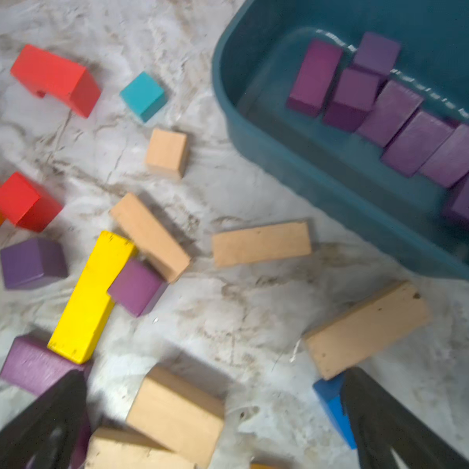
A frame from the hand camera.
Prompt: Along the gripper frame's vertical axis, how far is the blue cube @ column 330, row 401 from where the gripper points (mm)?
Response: 76 mm down

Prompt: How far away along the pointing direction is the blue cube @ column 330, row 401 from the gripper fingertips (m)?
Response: 0.043 m

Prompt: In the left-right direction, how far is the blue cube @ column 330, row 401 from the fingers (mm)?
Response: 72 mm to the right

